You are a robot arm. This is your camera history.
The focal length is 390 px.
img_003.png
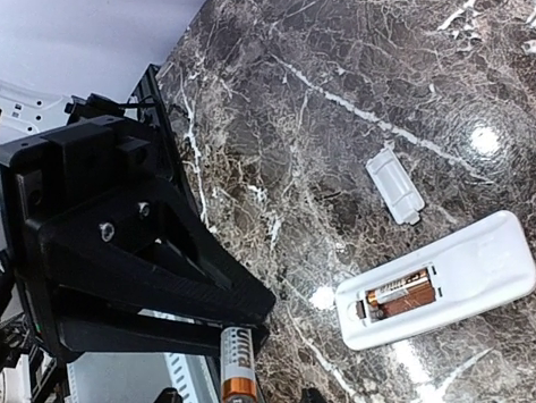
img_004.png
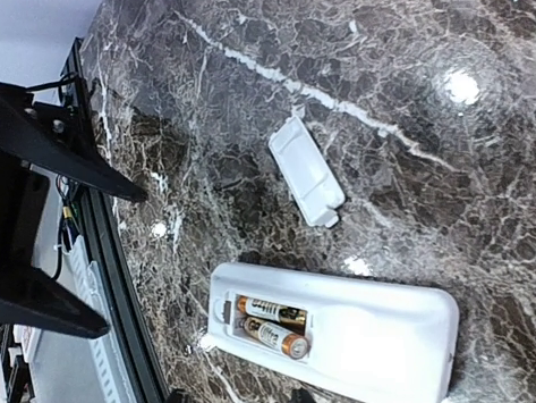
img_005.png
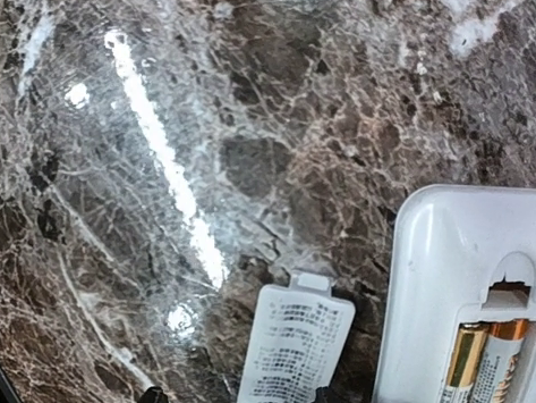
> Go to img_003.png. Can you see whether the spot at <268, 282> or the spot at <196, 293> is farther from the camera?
the spot at <268, 282>
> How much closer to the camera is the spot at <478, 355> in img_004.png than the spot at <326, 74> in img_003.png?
217 mm
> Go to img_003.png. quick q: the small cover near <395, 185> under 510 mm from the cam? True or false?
true
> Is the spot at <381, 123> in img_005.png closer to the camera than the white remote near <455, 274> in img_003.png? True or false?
true
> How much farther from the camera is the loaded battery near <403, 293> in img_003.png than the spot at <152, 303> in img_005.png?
116 mm
